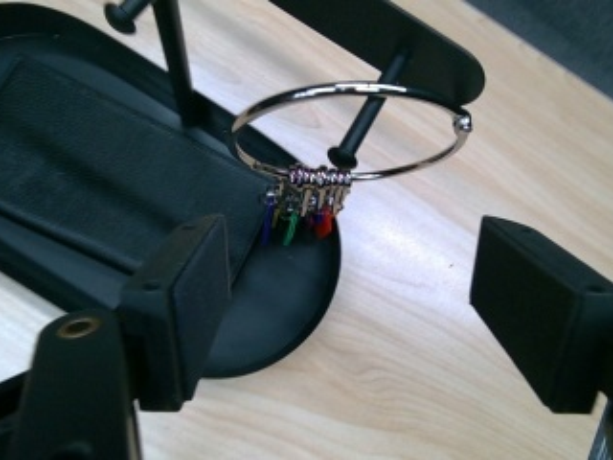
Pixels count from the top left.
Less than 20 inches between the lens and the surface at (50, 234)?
Yes.
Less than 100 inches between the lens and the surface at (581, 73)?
Yes.
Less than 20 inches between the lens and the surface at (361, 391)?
Yes.
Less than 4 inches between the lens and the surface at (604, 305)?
Yes.
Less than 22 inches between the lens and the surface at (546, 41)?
No.
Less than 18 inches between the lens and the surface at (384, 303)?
Yes.
